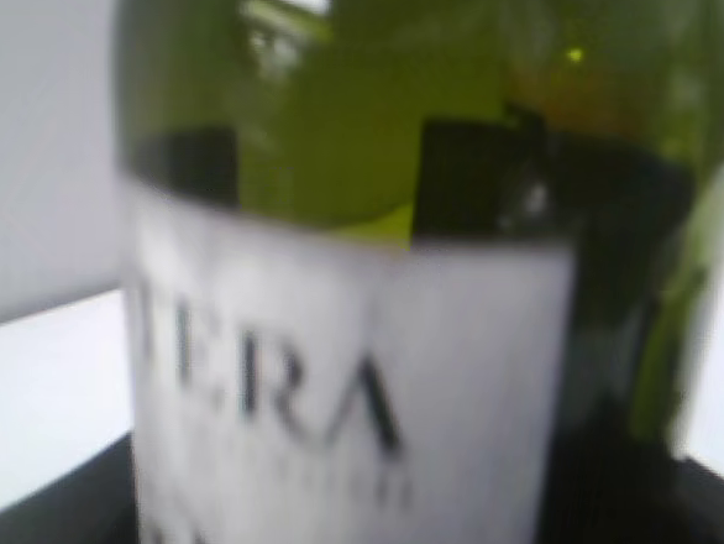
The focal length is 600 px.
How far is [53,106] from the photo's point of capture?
0.274 metres

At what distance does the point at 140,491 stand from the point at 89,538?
1.2 centimetres

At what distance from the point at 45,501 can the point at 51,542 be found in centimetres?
1.1

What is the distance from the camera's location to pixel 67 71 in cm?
26.6

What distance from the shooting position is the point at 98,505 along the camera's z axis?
0.075 m

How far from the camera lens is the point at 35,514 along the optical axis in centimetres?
7.3

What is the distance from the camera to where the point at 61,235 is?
12.44 inches

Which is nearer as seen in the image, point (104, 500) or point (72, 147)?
point (104, 500)

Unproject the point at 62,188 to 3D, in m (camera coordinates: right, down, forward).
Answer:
(-0.147, -0.041, 0.303)

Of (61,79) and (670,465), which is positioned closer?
(670,465)

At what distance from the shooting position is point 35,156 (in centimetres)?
28.7

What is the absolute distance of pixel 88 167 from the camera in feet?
0.987

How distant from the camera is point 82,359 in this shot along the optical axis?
26.1 centimetres

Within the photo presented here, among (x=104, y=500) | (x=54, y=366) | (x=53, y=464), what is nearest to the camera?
(x=104, y=500)

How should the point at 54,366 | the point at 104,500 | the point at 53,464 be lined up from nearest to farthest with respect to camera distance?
the point at 104,500 → the point at 53,464 → the point at 54,366

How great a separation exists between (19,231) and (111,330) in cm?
7.6

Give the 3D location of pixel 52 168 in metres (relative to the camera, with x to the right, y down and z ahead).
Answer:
(-0.148, -0.049, 0.294)

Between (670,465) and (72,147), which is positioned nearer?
(670,465)

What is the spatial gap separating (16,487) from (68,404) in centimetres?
3.9

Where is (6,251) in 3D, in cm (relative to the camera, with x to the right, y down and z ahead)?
(-17.4, -1.0, 30.4)

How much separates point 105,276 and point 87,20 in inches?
4.96

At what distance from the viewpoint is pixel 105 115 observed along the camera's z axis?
28.6cm

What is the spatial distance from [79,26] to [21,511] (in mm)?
242
